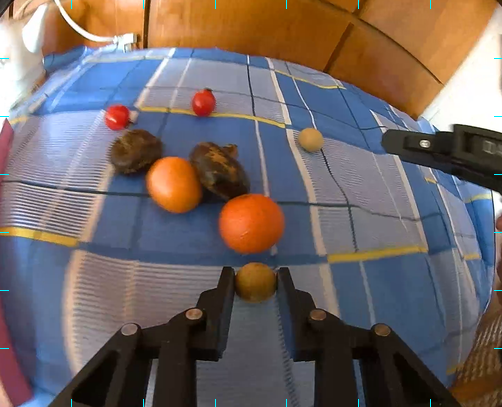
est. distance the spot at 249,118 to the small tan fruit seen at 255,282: 0.180 m.
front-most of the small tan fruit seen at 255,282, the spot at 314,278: The small tan fruit seen at 255,282.
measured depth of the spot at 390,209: 0.214 m.
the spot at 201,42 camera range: 0.325 m.
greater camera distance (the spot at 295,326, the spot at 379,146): The spot at 379,146.
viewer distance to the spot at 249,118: 0.224 m.
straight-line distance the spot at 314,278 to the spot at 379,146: 0.242 m.
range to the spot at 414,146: 0.108 m.
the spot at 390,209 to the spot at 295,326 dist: 0.211 m.
